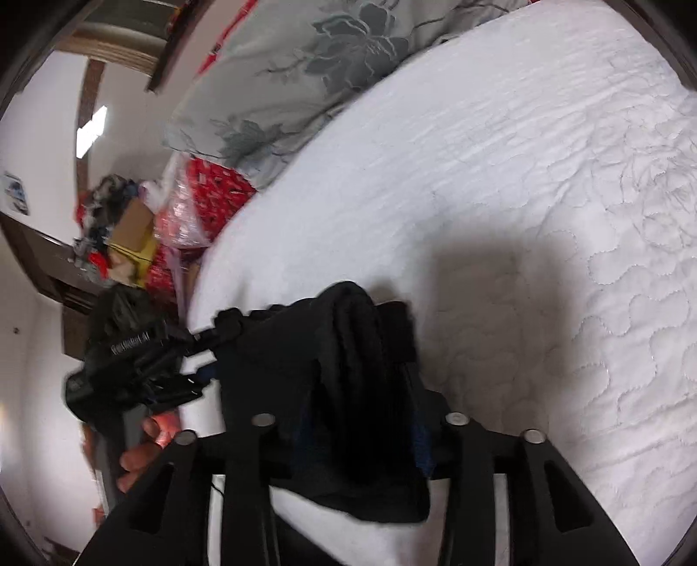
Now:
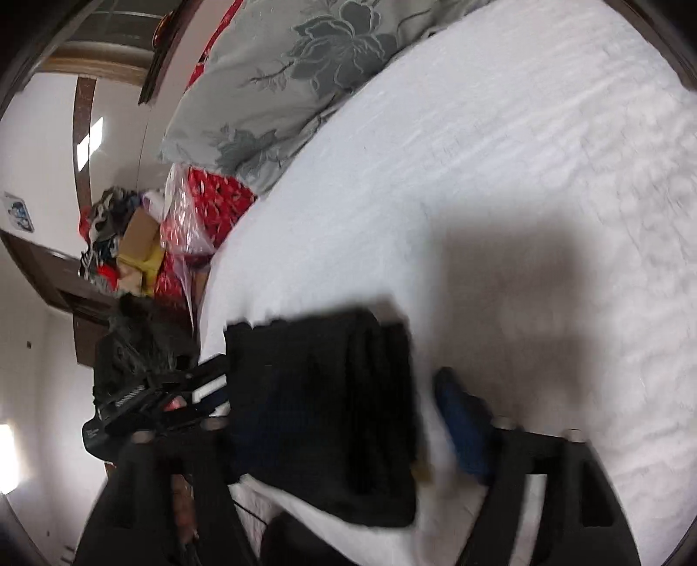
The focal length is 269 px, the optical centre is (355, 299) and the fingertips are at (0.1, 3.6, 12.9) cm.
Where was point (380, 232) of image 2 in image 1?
[386, 220]
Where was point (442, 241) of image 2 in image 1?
[449, 229]
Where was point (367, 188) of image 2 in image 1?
[374, 179]
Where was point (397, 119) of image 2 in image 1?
[407, 116]
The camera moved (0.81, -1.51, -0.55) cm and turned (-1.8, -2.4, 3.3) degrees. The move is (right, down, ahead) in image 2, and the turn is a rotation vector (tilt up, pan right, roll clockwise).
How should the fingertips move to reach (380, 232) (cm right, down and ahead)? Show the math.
Same point in image 1: (386, 220)
Lens distortion: small
Without the rotation = (386, 220) rotated by (1.8, 2.4, -3.3) degrees = (393, 208)
Shift in y = 208 - 232 = -24 px
Pixels from centre = 208 - 299 = -91 px
Depth = (focal length * move down - pixels from centre * move ahead) / shift = (269 * (-1.51) - (-91) * (-0.55)) / (-24) = (-406.19 - 50.05) / (-24) = -456.24 / (-24) = 19.0 cm
Right of the camera = (x - centre x) * depth / focal length = (380 - 355) * 19.0 / 269 = 1.8 cm
Down from the camera = (y - centre y) * depth / focal length = (232 - 299) * 19.0 / 269 = -4.7 cm
From the fingertips = (right, down, depth) - fingertips = (1.8, -4.7, 19.0) - (0.1, 3.6, 12.9) = (1.7, -8.3, 6.1) cm
Between the fingers? no
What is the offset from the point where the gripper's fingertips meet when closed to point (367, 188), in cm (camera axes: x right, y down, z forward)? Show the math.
Same point in image 1: (374, 179)
Lens distortion: too large to triangulate
Depth by eye ~ 21.0 cm
Right of the camera ~ 1.0 cm
Down from the camera ~ -9.2 cm
From the fingertips = (right, down, depth) - fingertips = (1.0, -9.2, 21.0) - (0.1, 3.6, 12.9) = (0.9, -12.8, 8.1) cm
Between the fingers? no
